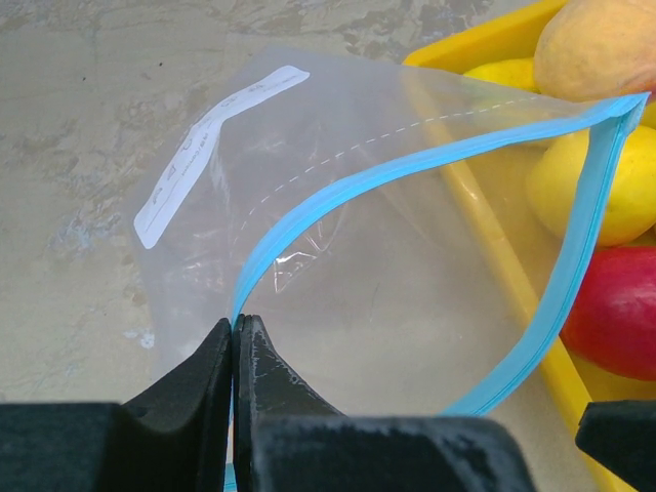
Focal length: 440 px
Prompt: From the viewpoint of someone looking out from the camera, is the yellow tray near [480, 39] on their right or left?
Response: Right

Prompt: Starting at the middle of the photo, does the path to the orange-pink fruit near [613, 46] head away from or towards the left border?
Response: Away from

